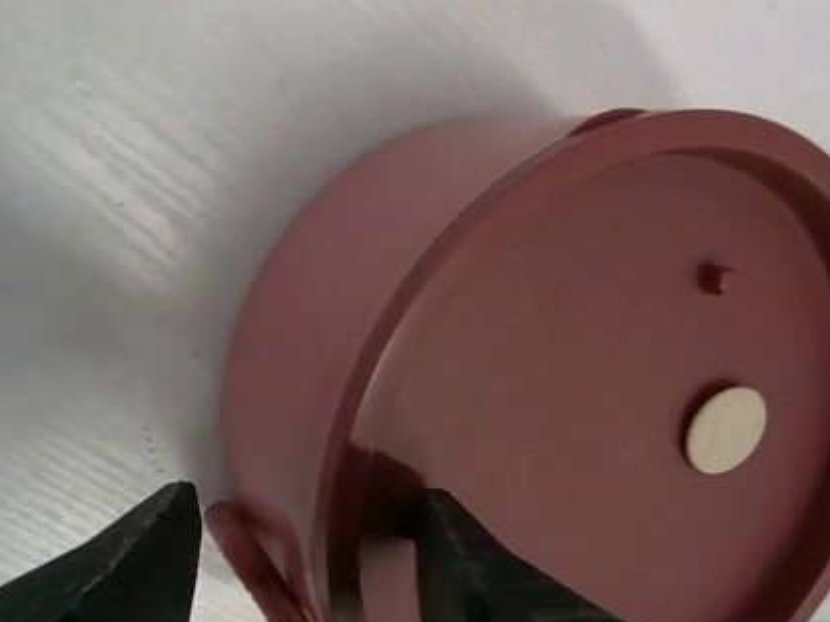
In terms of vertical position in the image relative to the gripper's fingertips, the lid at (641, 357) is further up.
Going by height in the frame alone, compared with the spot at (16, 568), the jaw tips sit higher.
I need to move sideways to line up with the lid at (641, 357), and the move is 7 centimeters to the right.
